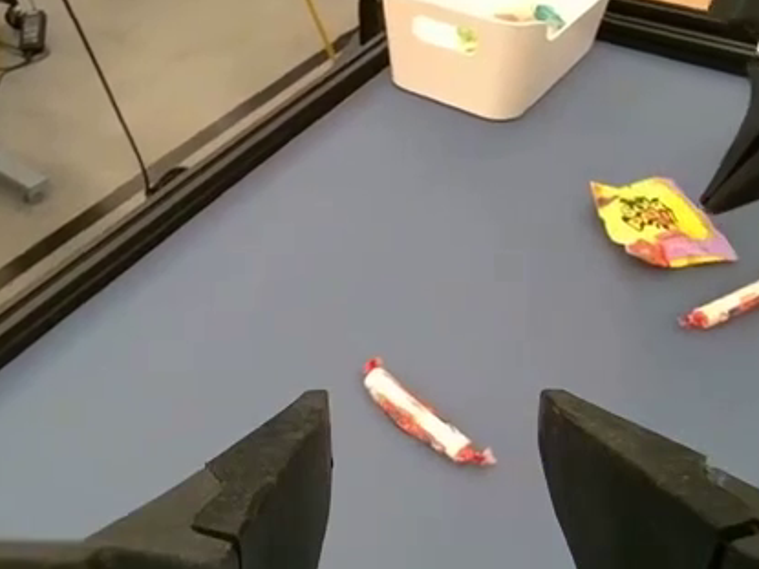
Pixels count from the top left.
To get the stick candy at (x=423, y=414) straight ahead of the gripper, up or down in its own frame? You'd move down.
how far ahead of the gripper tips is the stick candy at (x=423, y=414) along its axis 16.2 cm ahead.
